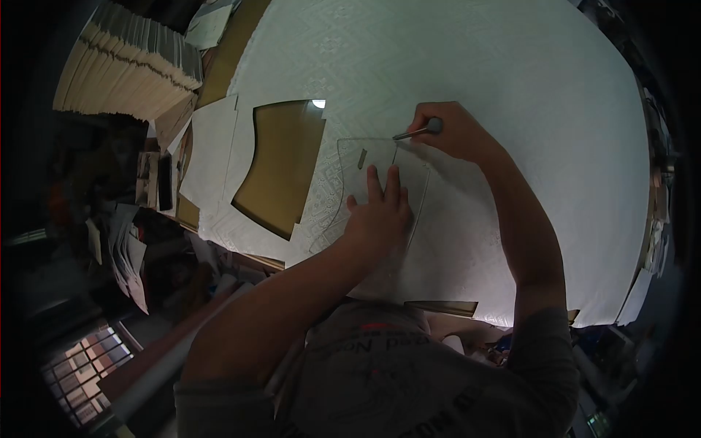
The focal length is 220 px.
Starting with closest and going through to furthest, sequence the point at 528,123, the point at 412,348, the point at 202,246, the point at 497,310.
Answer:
the point at 412,348
the point at 528,123
the point at 497,310
the point at 202,246

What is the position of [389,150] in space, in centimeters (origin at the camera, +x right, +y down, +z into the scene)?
(7.4, -11.1, 37.8)

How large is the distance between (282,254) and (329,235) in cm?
10.8

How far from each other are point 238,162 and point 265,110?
0.409ft

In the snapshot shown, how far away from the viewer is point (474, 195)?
1.174 feet

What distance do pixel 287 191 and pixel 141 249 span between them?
1042 mm

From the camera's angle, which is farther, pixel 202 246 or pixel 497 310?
pixel 202 246

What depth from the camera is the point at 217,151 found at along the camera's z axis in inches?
17.31

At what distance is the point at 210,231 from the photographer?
18.24 inches

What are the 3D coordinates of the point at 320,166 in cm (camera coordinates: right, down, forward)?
(-4.8, -8.6, 40.5)

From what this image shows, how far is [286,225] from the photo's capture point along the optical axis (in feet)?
1.399

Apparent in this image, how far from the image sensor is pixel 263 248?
445mm

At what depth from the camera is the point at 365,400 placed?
19.2 centimetres

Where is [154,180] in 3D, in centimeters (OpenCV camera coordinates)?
(-60.7, -10.3, 50.7)

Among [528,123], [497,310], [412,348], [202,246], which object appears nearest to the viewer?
[412,348]

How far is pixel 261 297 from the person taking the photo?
22.4 cm

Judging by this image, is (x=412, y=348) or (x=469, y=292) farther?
(x=469, y=292)

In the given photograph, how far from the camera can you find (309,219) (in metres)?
0.418

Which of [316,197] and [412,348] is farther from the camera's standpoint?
[316,197]

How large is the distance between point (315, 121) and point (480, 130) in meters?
0.288

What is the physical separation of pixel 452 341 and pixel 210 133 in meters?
1.724

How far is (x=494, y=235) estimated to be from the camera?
1.180 ft

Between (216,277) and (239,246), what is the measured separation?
4.724ft
